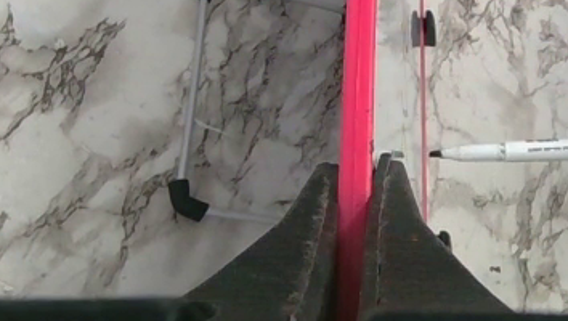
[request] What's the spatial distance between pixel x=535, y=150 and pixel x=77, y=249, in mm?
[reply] Looks like 220 millimeters.
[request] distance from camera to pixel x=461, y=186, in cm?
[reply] Maybe 47.4 centimeters.
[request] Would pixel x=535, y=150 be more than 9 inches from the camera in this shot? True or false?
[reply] true
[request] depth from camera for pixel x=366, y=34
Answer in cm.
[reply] The depth is 13.1 centimeters.
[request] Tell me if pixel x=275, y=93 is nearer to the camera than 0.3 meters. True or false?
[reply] false
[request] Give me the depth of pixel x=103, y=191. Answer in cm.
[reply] It's roughly 36.7 centimeters from the lens.
